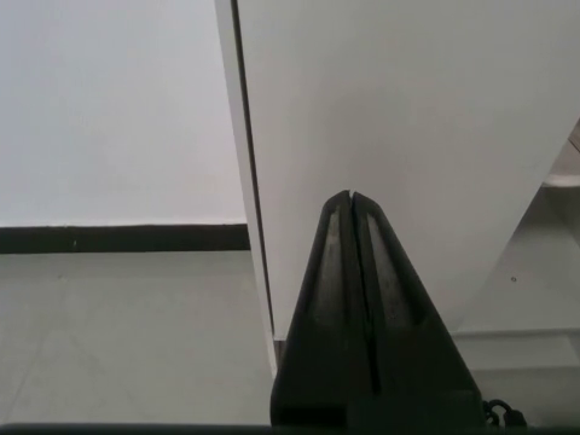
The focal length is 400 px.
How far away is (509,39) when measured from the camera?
21.6cm

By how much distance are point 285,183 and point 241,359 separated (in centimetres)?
39.5

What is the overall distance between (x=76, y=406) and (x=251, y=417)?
242 millimetres

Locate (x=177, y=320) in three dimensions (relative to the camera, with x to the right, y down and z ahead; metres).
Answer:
(-0.178, 0.164, 0.643)

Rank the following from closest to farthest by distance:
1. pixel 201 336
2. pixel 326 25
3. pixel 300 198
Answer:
pixel 326 25 → pixel 300 198 → pixel 201 336

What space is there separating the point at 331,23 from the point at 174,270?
57.8 cm

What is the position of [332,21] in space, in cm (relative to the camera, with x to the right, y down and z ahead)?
(2.3, -10.2, 20.8)

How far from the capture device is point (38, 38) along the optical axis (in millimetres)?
489

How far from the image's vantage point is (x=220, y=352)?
605 mm

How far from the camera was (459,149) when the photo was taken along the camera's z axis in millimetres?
269

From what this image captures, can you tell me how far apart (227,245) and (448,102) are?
53.4cm

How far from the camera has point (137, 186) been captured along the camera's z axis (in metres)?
0.641

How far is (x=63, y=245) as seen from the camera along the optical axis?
28.69 inches

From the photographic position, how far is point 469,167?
28.1 centimetres

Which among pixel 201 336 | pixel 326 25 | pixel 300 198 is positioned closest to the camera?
pixel 326 25

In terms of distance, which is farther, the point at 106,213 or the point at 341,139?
the point at 106,213

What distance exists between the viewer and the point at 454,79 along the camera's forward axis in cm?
23.2

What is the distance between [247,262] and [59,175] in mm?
318

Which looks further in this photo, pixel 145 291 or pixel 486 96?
pixel 145 291

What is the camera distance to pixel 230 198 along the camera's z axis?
2.137 feet

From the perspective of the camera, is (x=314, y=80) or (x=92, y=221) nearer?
(x=314, y=80)

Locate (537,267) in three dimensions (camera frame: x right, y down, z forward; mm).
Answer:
(348, 71, 536)

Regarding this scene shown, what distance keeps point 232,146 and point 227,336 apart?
288 millimetres
